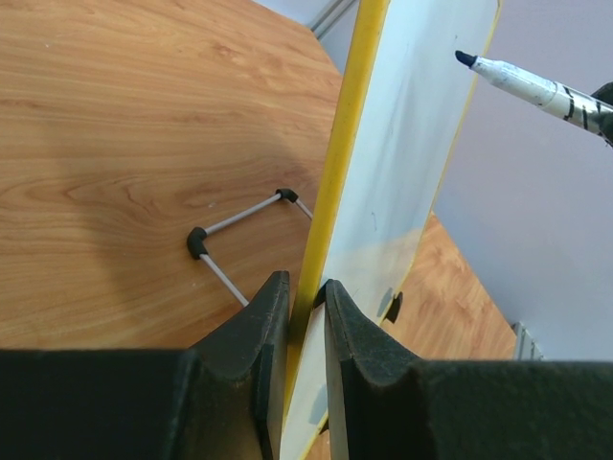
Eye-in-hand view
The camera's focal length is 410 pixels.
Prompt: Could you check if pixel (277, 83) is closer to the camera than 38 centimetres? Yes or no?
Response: no

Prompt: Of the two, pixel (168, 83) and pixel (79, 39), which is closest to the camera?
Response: pixel (79, 39)

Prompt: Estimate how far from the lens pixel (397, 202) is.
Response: approx. 21.3 centimetres

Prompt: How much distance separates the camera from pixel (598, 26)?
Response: approx. 65.6 centimetres

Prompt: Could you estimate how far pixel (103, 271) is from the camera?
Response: approx. 23.6 centimetres

